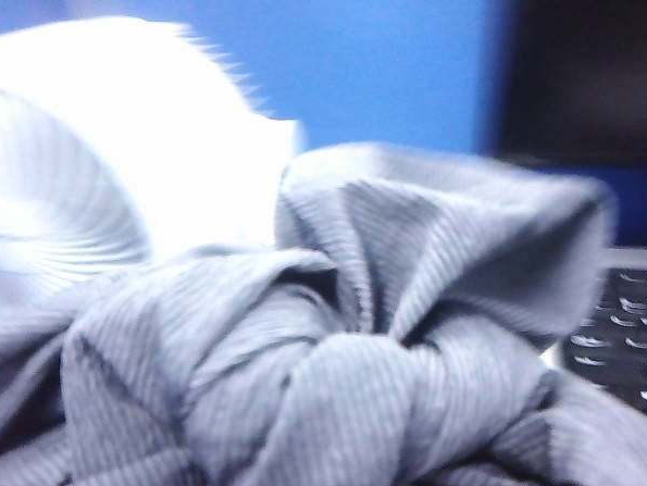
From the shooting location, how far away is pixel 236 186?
0.284m

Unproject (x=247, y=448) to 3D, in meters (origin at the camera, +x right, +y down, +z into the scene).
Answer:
(-0.016, 0.042, 0.102)

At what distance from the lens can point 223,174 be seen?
277 millimetres

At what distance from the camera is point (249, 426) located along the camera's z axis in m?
0.101

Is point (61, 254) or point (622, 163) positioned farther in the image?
point (622, 163)

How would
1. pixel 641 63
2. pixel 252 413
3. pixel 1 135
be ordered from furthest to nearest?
pixel 641 63
pixel 1 135
pixel 252 413

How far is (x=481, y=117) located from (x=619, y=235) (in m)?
0.232

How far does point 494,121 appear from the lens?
0.337 m

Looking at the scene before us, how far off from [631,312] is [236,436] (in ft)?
1.183

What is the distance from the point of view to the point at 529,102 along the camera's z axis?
0.310 metres

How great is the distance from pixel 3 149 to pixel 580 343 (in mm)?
371

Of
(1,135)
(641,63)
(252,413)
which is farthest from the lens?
(641,63)

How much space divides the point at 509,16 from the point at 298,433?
28.2cm

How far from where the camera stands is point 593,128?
12.31 inches

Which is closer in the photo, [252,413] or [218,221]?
[252,413]

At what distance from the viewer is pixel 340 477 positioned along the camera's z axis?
98 millimetres

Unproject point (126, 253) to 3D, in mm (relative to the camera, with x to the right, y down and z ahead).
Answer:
(-104, 6, 263)

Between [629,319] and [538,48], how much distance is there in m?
0.208

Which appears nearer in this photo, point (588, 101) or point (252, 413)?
point (252, 413)

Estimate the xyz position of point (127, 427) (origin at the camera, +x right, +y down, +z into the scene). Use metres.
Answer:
(-0.045, 0.043, 0.116)

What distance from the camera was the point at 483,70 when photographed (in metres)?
0.330

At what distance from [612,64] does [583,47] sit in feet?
0.068

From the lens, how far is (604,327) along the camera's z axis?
357 mm
